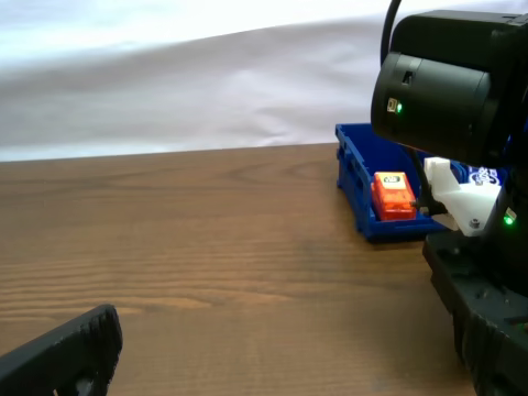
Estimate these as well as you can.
Determine whether the orange candy at pixel x=392, y=195 is within 20 cm of the end-effector fingertips.
=> No.
Is the tray at pixel x=364, y=198 left or right of the robot hand?
=> right
In this picture, how far from the camera is the tray at pixel x=364, y=198 in cm?
=> 38.0
